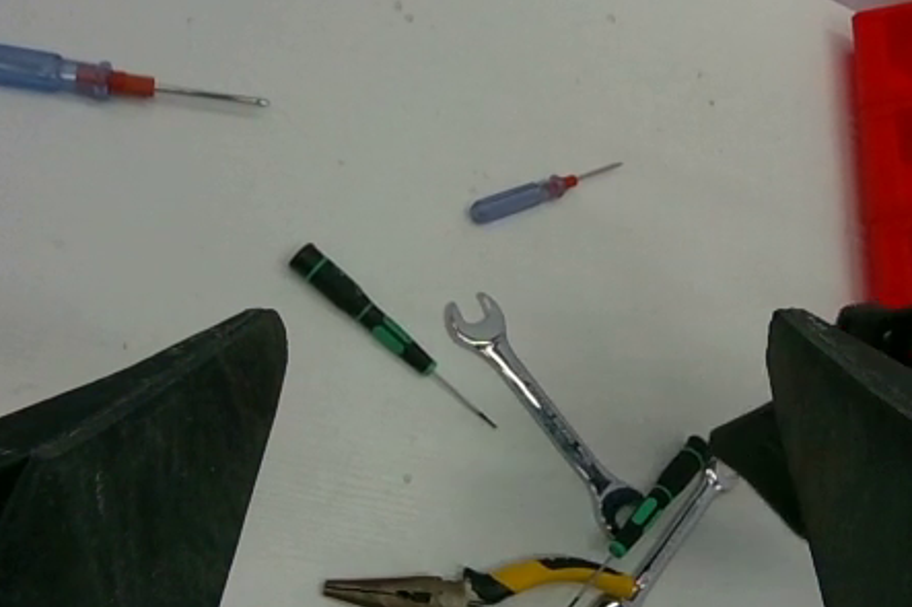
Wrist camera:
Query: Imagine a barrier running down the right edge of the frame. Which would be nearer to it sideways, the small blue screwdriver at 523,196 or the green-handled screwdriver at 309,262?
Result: the small blue screwdriver
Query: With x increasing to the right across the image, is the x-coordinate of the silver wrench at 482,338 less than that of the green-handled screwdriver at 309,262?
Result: no
